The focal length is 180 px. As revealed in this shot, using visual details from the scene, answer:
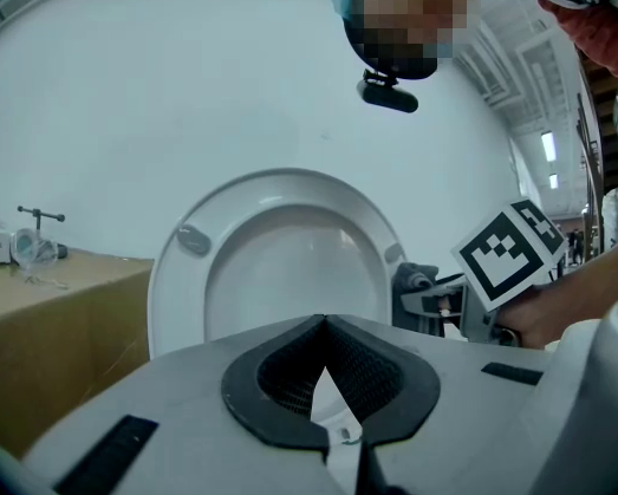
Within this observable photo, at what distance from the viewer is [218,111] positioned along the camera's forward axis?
1.188ft

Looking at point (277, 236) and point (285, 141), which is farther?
point (285, 141)

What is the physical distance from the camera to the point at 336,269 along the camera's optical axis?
0.239m

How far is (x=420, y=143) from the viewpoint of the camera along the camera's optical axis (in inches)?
24.13

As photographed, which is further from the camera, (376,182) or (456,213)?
(456,213)

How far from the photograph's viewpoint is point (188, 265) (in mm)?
172

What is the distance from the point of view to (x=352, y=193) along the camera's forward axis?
251 mm

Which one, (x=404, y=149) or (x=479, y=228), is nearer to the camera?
(x=479, y=228)

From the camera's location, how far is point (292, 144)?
0.434m

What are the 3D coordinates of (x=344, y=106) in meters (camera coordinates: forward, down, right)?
(0.485, -0.472, 0.115)

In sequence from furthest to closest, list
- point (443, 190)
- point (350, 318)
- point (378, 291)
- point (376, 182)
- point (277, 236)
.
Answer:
point (443, 190) → point (376, 182) → point (378, 291) → point (277, 236) → point (350, 318)

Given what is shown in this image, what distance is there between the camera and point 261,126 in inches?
15.89

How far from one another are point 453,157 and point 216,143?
1.084m

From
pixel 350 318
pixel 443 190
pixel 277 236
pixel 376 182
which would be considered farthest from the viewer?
pixel 443 190

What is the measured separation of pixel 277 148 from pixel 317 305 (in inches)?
15.61

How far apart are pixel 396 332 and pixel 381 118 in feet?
2.405

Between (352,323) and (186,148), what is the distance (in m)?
0.492

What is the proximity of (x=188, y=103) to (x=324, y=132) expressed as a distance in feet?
1.291

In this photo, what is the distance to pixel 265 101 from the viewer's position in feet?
1.316

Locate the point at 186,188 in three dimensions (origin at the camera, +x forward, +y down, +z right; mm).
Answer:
(354, -129, -284)

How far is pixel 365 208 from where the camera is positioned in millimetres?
254

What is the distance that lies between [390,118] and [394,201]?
1.156 feet

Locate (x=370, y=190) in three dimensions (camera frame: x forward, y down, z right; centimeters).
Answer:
(52.1, -17.7, 19.3)
